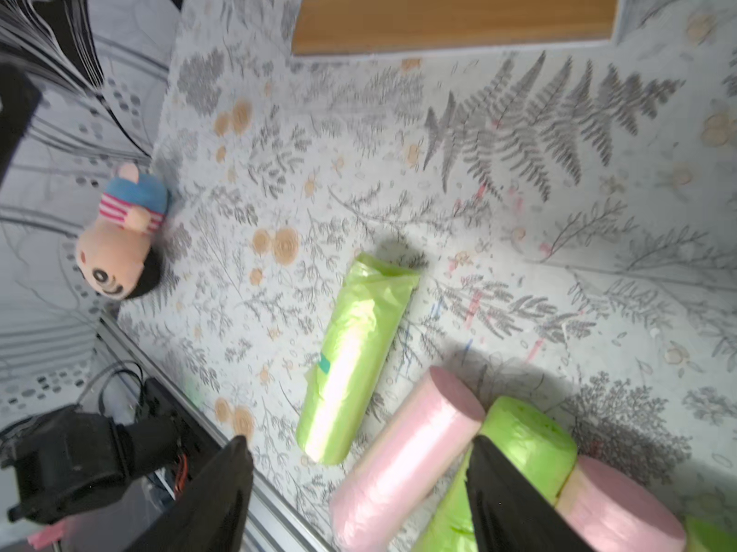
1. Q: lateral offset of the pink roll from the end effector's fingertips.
right 3.0 centimeters
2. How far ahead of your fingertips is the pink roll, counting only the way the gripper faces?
7.8 centimeters
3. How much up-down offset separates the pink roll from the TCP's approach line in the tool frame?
down 11.0 centimeters
